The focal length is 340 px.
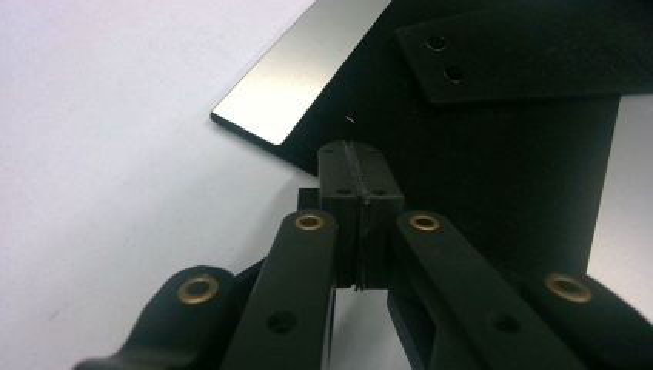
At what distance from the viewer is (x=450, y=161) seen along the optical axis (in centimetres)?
11.1

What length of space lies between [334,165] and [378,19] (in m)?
0.097

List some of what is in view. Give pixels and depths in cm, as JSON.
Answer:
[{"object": "plate", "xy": [495, 154], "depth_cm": 11.5}]

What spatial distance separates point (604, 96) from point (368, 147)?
0.378ft

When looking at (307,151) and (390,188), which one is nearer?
(390,188)

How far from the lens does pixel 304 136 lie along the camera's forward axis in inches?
4.78

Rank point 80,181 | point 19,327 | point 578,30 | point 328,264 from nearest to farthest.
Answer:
point 328,264 → point 19,327 → point 80,181 → point 578,30

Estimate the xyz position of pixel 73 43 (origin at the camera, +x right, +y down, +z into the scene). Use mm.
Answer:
(-104, -58, 136)

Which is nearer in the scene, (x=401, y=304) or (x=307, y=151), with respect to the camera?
(x=401, y=304)

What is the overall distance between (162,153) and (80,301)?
51 millimetres

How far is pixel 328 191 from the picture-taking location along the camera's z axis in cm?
7.9

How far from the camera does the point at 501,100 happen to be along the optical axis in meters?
0.128

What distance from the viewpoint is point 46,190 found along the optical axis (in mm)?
107

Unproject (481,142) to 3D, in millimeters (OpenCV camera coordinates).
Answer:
(54, -15, 117)

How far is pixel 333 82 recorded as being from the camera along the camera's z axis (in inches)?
5.31

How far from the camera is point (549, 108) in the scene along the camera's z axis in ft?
0.433

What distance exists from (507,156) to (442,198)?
0.031 m

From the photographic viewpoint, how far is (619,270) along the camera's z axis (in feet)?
0.353
